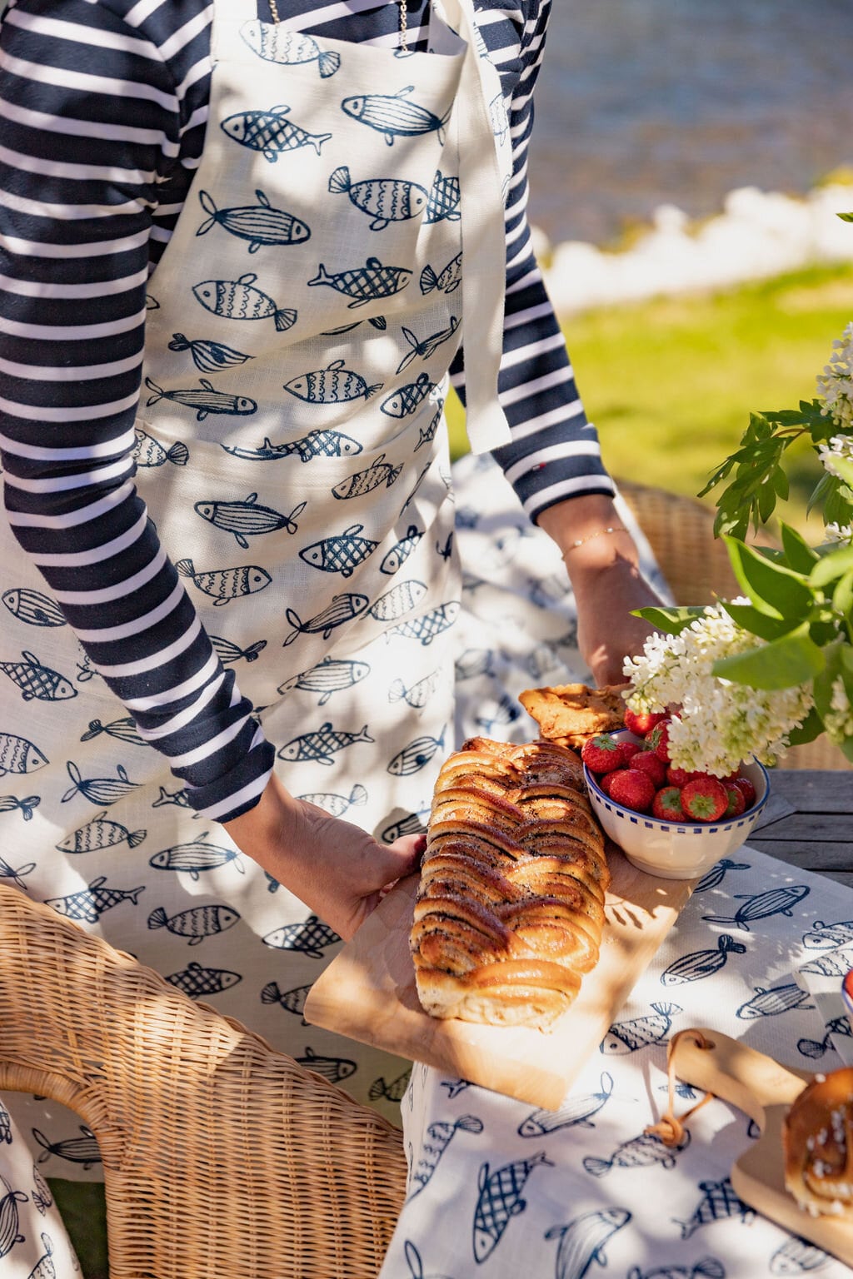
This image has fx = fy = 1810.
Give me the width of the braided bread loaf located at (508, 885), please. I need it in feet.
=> Roughly 0.5 ft.
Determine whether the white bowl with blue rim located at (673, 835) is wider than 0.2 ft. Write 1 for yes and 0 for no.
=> 1
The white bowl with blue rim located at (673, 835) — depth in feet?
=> 4.9 ft or so.
